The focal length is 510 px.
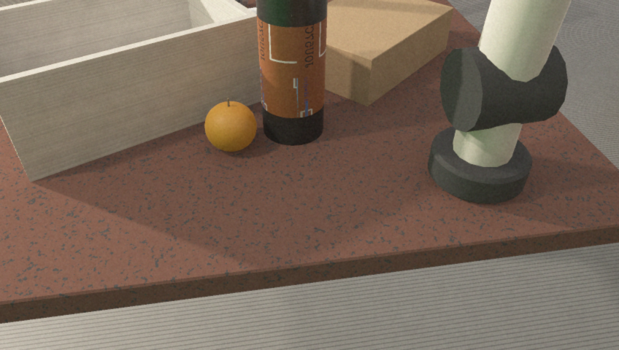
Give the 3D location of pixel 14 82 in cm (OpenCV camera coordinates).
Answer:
(-28.7, -9.0, 49.2)

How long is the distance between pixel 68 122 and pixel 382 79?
39.0 cm

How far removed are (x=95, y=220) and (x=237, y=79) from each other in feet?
0.821

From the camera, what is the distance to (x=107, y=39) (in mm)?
715

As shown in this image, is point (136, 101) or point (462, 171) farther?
point (136, 101)

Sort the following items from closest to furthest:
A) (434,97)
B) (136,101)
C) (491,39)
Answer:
(491,39), (136,101), (434,97)

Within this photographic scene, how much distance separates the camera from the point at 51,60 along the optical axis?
68.5 centimetres

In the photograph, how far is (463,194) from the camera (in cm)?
53.4

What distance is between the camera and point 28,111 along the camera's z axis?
0.515m

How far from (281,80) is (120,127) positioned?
19.6cm

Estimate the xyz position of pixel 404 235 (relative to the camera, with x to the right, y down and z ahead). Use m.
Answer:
(0.093, 0.060, 0.501)

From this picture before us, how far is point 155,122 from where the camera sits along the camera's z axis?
2.004 feet

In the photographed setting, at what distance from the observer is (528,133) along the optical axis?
0.640m

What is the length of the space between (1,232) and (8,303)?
0.092 meters

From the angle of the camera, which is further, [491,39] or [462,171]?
[462,171]

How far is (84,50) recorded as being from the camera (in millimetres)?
704

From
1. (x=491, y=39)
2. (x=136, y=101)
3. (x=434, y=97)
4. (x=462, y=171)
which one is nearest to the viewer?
(x=491, y=39)

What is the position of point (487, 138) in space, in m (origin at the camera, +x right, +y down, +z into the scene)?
(0.179, -0.036, 0.509)

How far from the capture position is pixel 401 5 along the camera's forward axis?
30.67 inches

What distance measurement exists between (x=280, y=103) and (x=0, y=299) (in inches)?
13.08

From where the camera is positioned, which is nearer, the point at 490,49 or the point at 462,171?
the point at 490,49

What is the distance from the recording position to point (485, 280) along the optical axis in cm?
160.7

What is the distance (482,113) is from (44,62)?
0.566 meters
